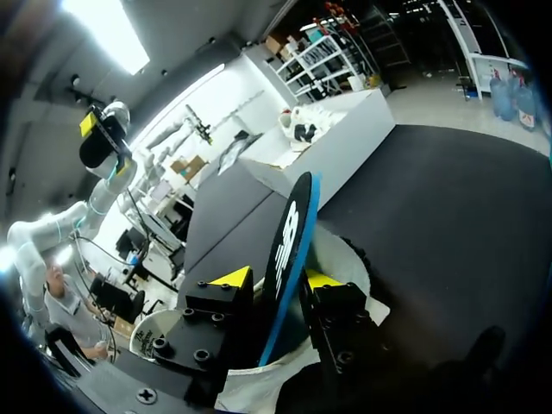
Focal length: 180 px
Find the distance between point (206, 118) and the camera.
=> Point (206, 118) has a depth from the camera of 13.0 ft.
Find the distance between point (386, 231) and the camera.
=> Point (386, 231) has a depth from the camera of 0.6 ft.
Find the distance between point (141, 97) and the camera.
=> Point (141, 97) has a depth from the camera of 9.8 ft.
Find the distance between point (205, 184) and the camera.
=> Point (205, 184) has a depth from the camera of 4.5 ft.
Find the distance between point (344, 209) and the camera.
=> Point (344, 209) has a depth from the camera of 0.9 ft.
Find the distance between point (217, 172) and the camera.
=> Point (217, 172) has a depth from the camera of 4.3 ft.
